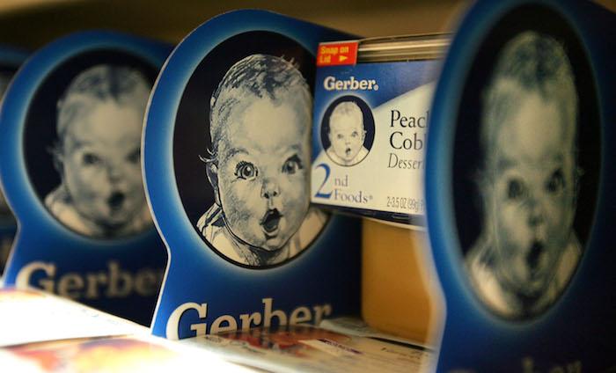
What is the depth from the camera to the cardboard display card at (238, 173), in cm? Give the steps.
Opposite edges: (246, 10), (254, 328)
Physical size parallel to the image plane: about 7.6 cm
Size in the image = sqrt((254 - 246)^2 + (328 - 10)^2) = 318 px
Focal length: about 1140 px
Distance from the camera = focal length * physical size / size in the image = 1140 * 7.6 / 318 = 27.2 cm
